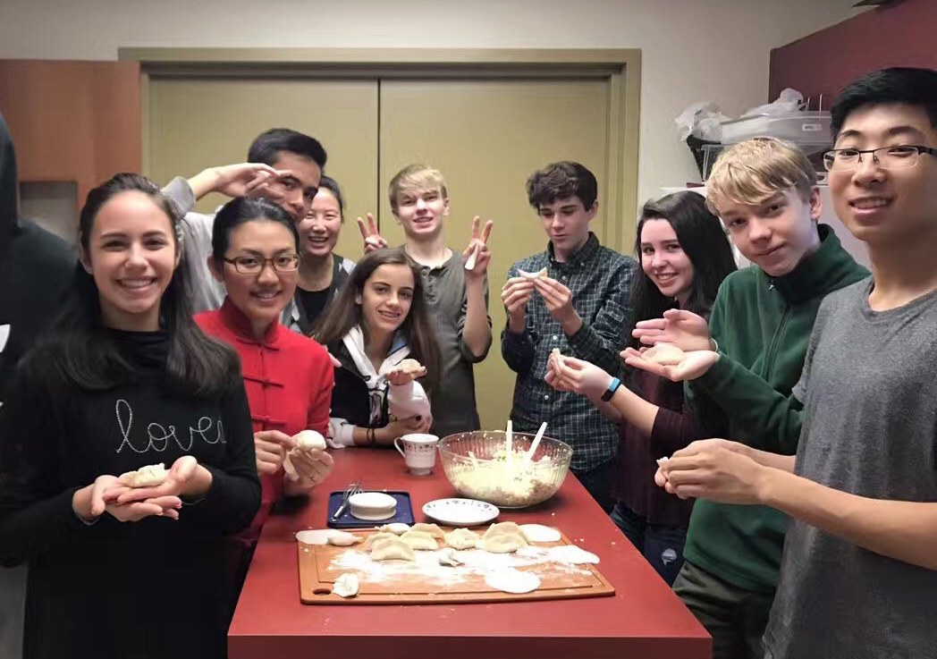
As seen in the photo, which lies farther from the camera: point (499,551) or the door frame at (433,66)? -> door frame at (433,66)
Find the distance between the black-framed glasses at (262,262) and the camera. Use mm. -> 2546
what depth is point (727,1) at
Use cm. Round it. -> 424
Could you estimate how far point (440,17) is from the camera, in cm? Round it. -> 423
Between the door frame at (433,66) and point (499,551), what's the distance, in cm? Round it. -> 246
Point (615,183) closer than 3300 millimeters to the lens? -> No
